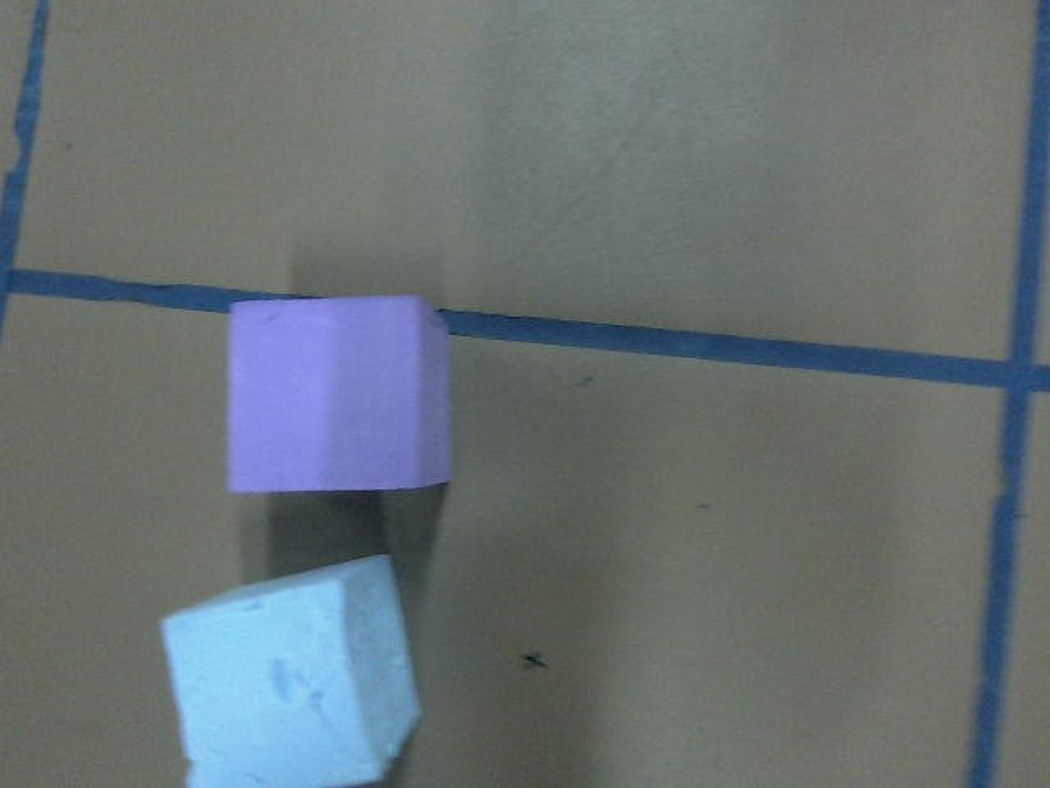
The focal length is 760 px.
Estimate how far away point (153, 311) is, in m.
0.300
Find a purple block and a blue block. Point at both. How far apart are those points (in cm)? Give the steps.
Purple block: at (337, 378), depth ≈ 23.3 cm
Blue block: at (292, 685), depth ≈ 22.8 cm
Offset across the image ≈ 9.3 cm
Depth offset = 23.3 − 22.8 = 0.5 cm
Straight-line distance = √(offset across the image² + depth offset²) = √(9.3² + 0.5²) = 9.3 cm
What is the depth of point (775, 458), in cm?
28.3
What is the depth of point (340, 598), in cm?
23.1
